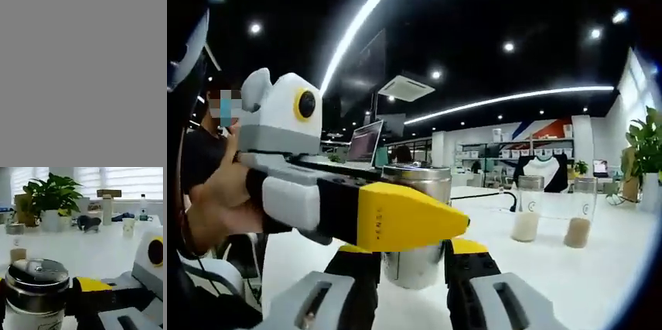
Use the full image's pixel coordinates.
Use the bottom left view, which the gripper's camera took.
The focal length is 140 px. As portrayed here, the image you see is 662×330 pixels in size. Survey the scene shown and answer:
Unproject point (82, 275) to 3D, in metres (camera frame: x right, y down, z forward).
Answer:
(0.005, 0.067, 0.354)

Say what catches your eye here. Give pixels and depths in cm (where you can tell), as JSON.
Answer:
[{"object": "potted plant", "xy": [51, 195], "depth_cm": 79.7}, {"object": "seasoning bottle", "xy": [37, 300], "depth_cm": 8.7}, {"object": "broad shiny metal cap", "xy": [37, 282]}]

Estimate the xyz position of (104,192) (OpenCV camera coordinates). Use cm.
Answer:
(30.5, -64.3, 160.6)

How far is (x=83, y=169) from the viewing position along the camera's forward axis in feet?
7.530

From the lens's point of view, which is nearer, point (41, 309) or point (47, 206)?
point (41, 309)

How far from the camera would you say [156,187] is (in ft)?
5.923

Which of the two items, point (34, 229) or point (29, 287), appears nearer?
point (29, 287)

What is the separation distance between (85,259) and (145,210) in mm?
713

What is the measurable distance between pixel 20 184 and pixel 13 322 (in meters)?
3.977

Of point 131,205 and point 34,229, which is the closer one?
point 34,229

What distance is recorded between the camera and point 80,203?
1.300 m

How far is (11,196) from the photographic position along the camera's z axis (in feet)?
11.949

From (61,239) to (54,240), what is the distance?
0.108 feet

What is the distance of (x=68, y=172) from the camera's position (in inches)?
97.20

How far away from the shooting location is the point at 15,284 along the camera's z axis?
85 millimetres

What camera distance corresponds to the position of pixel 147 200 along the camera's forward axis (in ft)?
6.222

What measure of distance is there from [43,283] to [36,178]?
137.25 inches

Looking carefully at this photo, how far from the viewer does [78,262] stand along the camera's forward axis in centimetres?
42.9
